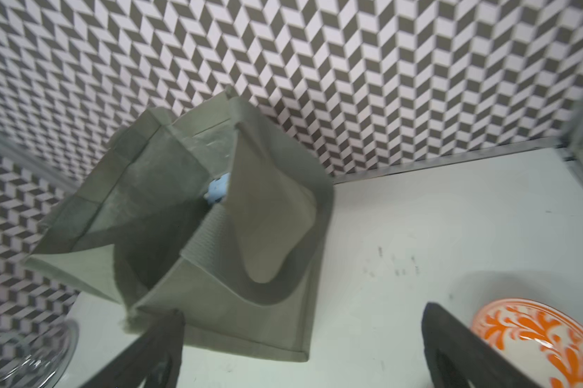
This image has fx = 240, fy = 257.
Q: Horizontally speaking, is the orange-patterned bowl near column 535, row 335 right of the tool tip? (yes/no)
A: Yes
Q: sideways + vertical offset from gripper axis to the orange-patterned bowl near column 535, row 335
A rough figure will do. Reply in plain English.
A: The sideways and vertical offset from the gripper's axis to the orange-patterned bowl near column 535, row 335 is 12 in right and 7 in down.
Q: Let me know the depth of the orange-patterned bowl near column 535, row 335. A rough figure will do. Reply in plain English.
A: The distance from the camera to the orange-patterned bowl near column 535, row 335 is 11 in.
